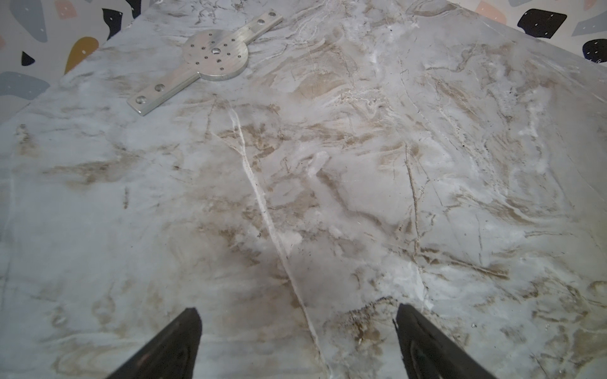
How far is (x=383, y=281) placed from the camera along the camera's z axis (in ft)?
0.56

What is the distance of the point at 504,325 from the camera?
169 mm

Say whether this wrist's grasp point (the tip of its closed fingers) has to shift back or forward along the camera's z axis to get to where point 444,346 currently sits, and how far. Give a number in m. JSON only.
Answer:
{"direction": "back", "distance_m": 0.026}

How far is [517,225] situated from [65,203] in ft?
1.28

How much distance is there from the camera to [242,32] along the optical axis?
0.25 metres

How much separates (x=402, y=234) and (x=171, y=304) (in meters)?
0.19

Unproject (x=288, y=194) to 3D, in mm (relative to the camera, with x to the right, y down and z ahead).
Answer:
(-10, -4, 188)

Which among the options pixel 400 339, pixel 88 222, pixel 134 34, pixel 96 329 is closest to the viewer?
pixel 400 339

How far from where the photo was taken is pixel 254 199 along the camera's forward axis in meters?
0.18

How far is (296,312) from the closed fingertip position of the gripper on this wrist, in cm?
6.7

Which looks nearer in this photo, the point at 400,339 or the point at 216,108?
the point at 400,339

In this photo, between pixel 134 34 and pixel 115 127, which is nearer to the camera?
pixel 115 127

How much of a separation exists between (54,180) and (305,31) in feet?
0.95

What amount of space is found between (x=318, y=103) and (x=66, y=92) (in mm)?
239

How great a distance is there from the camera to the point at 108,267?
153mm

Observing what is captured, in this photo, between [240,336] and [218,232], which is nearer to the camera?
[240,336]

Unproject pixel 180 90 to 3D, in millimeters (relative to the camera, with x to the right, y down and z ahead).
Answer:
(-119, -102, 213)

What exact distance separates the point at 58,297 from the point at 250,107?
0.657 ft

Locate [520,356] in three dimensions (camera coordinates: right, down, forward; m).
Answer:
(0.168, 0.112, 0.162)

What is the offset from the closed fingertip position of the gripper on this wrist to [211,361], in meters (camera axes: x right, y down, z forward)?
(-0.057, 0.048, 0.046)

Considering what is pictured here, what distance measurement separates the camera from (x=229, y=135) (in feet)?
0.67

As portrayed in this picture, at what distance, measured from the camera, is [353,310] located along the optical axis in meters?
0.16

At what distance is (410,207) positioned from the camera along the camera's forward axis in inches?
7.75

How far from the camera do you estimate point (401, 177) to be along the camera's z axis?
0.21 meters

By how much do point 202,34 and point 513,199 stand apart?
0.37 meters

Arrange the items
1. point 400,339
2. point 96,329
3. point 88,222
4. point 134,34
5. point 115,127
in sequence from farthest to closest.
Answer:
1. point 134,34
2. point 115,127
3. point 88,222
4. point 96,329
5. point 400,339

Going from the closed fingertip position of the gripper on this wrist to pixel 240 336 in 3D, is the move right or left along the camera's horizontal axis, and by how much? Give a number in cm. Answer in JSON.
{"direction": "left", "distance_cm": 4.0}
